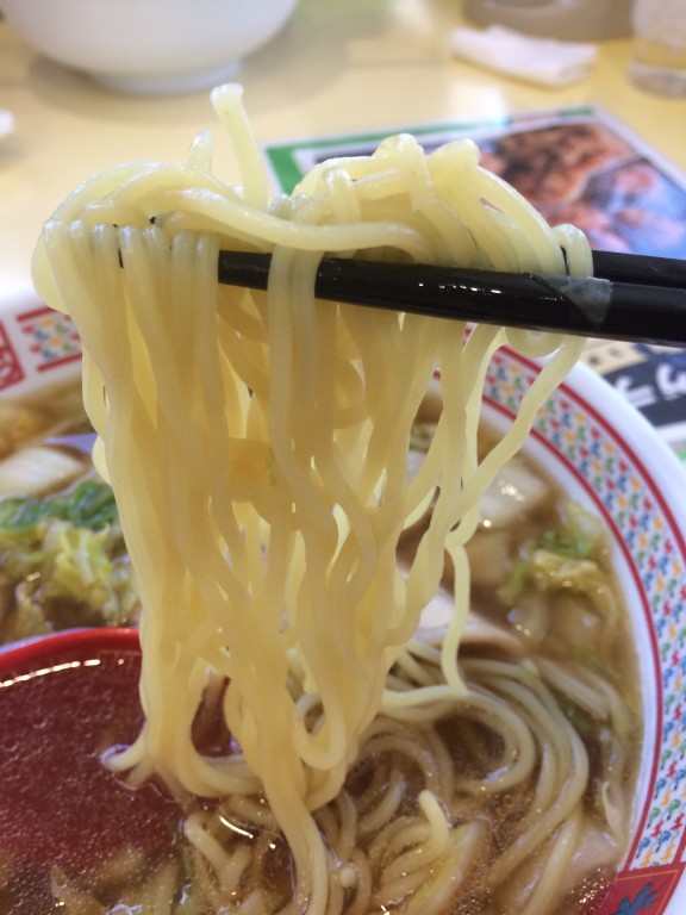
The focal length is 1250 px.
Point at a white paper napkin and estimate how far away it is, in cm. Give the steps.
Position in the image: (524, 55)
Edges: (450, 41), (591, 66)
Apparent span = sqrt((591 - 450)^2 + (66 - 41)^2) = 143 px
Physical span ≈ 9.5 cm
Distance from the camera = focal length * physical span / apparent span = 1250 * 9.5 / 143 = 83.0 cm
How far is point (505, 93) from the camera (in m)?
0.819
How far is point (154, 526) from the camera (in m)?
0.430
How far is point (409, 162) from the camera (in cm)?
39.5
